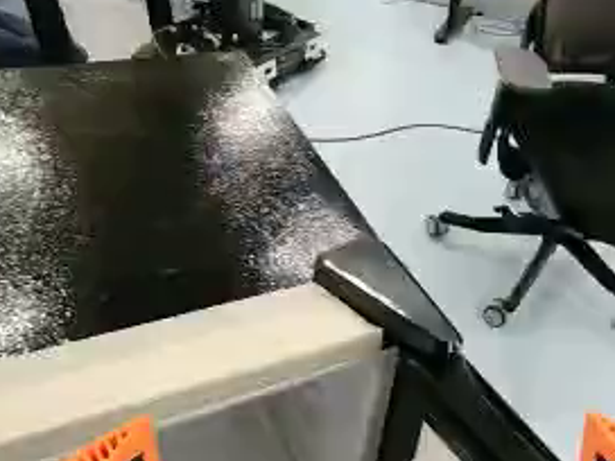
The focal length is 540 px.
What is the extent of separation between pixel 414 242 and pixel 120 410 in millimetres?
1446

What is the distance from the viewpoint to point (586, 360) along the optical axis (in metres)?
1.283

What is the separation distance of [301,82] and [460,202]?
99.2cm

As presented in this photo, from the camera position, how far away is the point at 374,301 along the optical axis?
0.298 meters

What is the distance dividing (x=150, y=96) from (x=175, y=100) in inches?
0.86

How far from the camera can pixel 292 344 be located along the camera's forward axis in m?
0.285

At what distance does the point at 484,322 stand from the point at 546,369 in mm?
201

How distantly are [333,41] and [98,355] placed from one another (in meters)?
2.758

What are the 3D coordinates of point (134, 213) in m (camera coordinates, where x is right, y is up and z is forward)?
(-0.110, 0.009, 0.369)

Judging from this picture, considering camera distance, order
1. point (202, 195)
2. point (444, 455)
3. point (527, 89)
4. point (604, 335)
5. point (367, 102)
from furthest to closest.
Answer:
point (367, 102)
point (604, 335)
point (527, 89)
point (202, 195)
point (444, 455)

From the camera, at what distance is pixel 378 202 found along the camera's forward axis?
1.804m

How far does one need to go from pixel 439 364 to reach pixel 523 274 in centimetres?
122.6

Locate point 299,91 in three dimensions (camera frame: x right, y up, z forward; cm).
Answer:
(-2.4, 57.1, 239.7)

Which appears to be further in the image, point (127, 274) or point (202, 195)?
point (202, 195)

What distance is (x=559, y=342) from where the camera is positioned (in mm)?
1331

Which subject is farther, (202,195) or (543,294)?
(543,294)

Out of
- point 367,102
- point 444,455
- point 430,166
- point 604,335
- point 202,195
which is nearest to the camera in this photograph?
point 444,455

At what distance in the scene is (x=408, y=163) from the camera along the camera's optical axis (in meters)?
2.002

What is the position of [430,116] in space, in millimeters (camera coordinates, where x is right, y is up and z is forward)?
(513, 464, 2280)

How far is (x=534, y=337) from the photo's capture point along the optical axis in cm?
134.4

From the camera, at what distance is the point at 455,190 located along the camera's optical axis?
6.139 ft

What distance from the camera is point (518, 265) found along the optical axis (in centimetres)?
156.7

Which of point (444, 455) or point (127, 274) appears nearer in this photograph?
point (444, 455)
